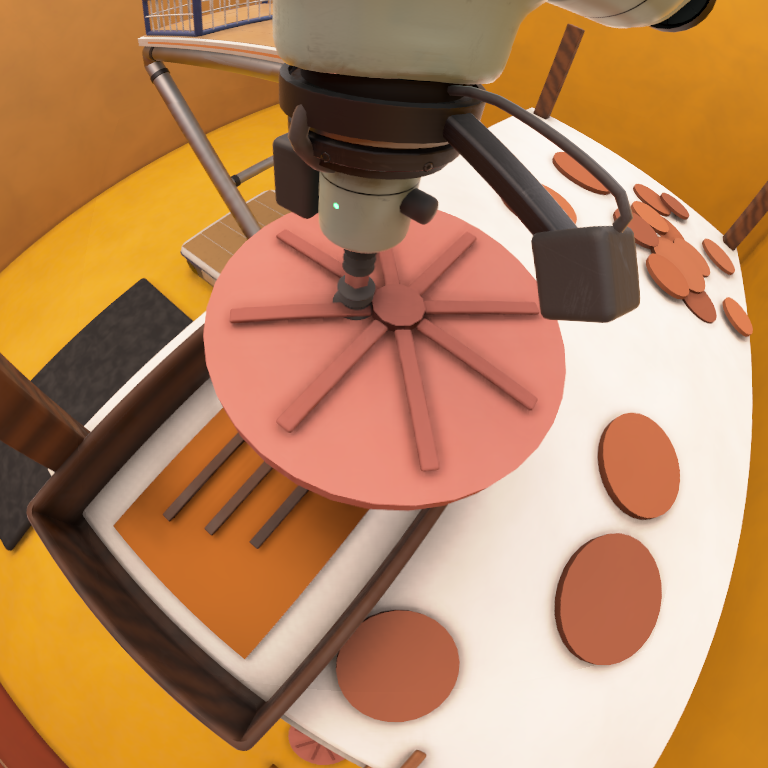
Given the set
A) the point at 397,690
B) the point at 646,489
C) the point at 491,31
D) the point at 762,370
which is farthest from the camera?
the point at 762,370

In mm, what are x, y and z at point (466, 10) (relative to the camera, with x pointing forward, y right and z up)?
(65, 21, 93)

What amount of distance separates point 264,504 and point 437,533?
0.545ft

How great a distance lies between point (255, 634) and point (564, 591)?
29.7 centimetres

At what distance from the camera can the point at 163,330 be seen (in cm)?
125.3

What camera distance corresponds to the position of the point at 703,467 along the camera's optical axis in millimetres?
430

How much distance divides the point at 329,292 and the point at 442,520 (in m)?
0.25

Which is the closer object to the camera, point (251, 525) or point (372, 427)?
point (372, 427)

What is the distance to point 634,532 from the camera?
1.231 feet

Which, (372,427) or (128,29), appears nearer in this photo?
(372,427)

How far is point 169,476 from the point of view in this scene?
0.34 metres

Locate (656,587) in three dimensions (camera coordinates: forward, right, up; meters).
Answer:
(0.333, 0.314, -0.234)

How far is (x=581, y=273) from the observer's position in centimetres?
8.4

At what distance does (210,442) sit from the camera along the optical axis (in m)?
0.36

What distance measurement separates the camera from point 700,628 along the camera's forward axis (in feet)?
1.04

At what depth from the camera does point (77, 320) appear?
1.26 meters

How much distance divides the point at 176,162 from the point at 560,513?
248.8cm

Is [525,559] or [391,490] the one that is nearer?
[391,490]

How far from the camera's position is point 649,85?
1.25m

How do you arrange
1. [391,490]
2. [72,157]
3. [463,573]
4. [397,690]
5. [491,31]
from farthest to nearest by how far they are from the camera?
1. [72,157]
2. [463,573]
3. [397,690]
4. [391,490]
5. [491,31]

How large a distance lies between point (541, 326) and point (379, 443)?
12.7 centimetres

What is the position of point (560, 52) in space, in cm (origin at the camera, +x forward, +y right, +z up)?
(73.6, 49.1, 92.2)

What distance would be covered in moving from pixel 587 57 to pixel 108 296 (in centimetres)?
258.3
